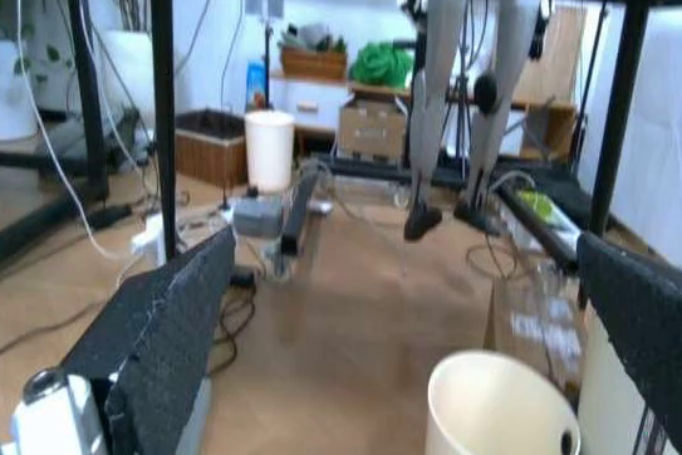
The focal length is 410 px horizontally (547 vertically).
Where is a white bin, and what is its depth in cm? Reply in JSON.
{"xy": [501, 422], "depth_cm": 71.6}
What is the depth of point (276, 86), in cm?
236.4
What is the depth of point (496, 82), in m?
1.25
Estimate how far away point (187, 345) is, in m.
0.09
